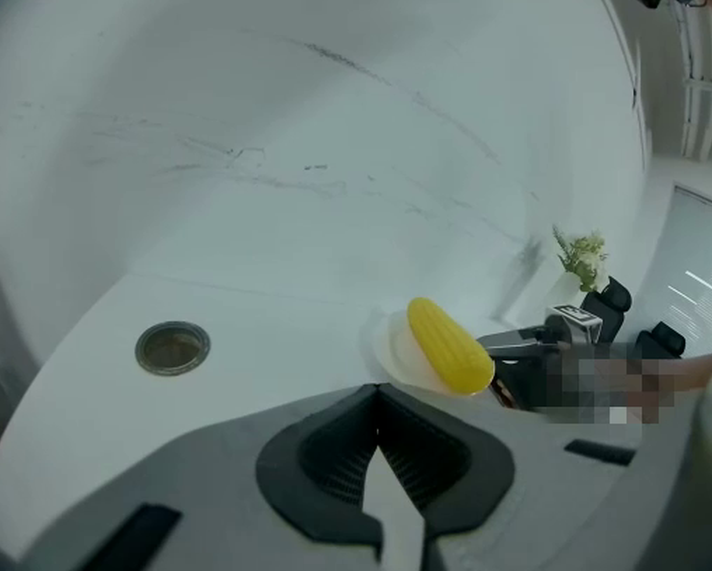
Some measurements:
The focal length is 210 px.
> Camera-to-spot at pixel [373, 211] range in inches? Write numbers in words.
Eleven inches
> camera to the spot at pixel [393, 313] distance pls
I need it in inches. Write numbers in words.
Fourteen inches
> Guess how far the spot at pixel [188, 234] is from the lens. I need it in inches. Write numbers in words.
Nine inches
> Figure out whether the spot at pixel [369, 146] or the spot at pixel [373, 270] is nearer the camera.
The spot at pixel [369, 146]
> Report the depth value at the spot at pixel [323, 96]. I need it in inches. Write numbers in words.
Eight inches
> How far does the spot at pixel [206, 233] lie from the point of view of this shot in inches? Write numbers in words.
Nine inches
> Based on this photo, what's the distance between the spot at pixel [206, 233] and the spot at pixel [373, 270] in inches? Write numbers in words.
Nine inches
